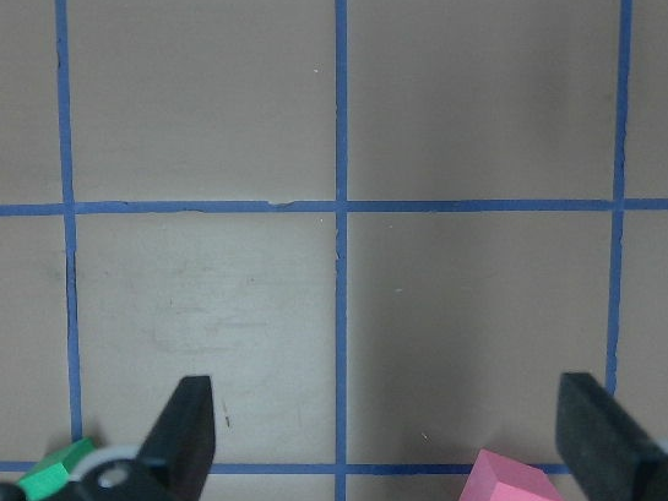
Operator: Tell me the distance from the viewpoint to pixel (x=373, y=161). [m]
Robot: 0.486 m
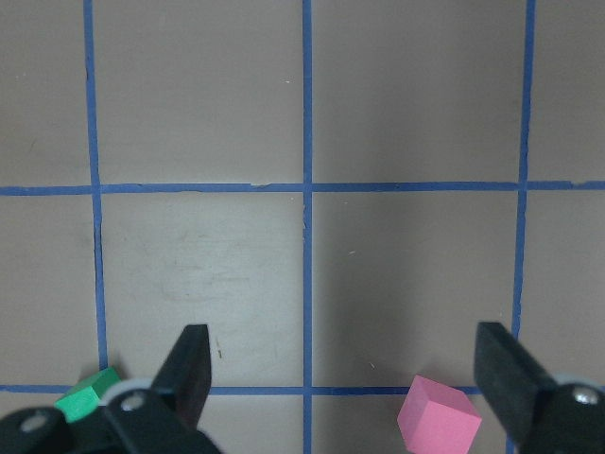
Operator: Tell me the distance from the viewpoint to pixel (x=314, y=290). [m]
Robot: 0.498 m
